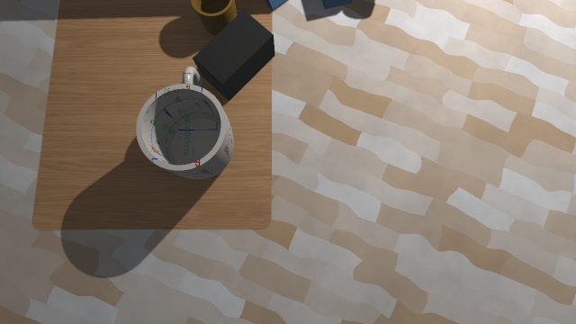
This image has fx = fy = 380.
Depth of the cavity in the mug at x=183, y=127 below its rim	7 cm
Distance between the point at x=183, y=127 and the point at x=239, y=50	10 cm
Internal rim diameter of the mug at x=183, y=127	7 cm
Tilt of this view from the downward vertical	11°
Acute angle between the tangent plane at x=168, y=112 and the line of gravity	2°
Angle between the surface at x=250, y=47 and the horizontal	1°
